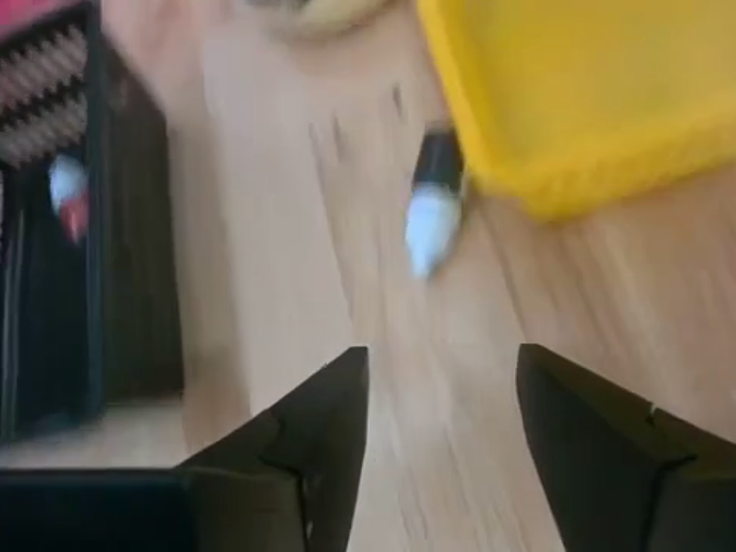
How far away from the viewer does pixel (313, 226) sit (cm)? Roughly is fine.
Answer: 19 cm
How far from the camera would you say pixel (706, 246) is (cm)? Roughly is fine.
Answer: 14 cm
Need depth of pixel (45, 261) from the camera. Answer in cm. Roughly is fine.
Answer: 23 cm
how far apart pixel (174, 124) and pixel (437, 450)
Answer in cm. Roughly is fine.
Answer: 18 cm
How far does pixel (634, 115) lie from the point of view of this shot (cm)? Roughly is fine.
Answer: 16 cm
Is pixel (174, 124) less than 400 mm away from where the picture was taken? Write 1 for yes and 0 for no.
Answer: 1
